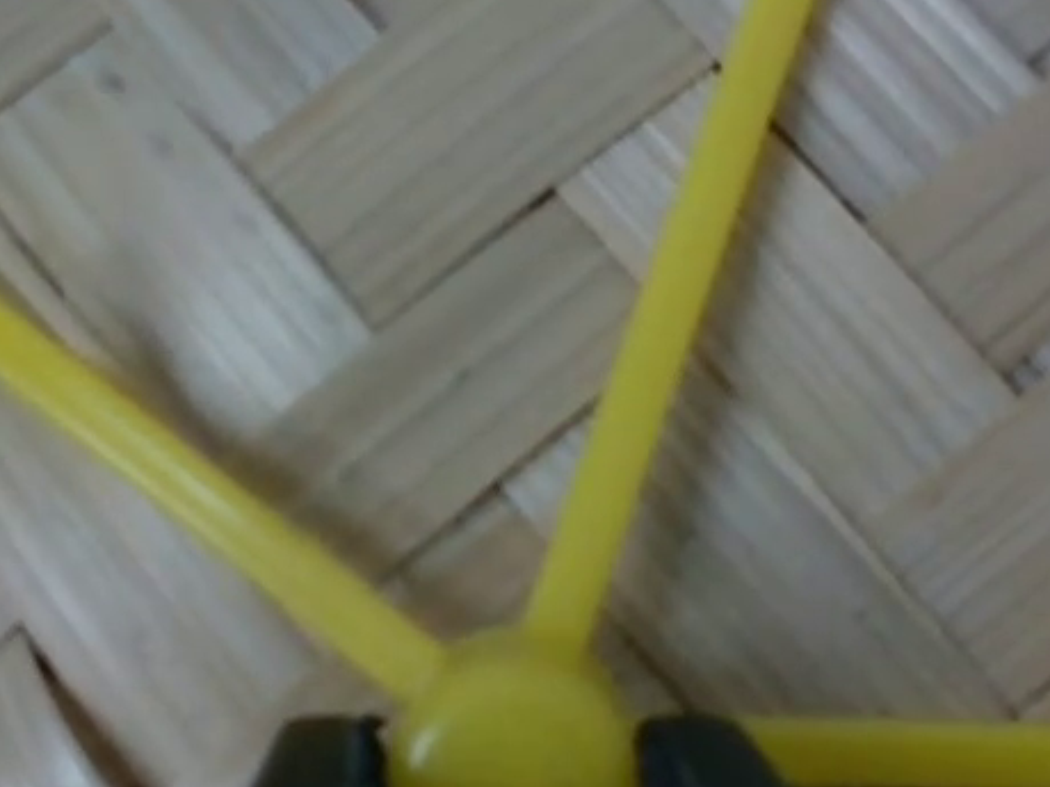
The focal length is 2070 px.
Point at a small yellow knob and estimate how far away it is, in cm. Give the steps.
Location: (510, 747)
Endpoints: (389, 775), (635, 775)
Size in pixels = 635 - 389 = 246 px
Actual size ≈ 1.3 cm
Depth = focal length · actual size / size in pixels = 2070 · 1.3 / 246 = 10.9 cm
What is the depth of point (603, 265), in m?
0.132
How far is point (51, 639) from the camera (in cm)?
12.8
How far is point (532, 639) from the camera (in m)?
0.115
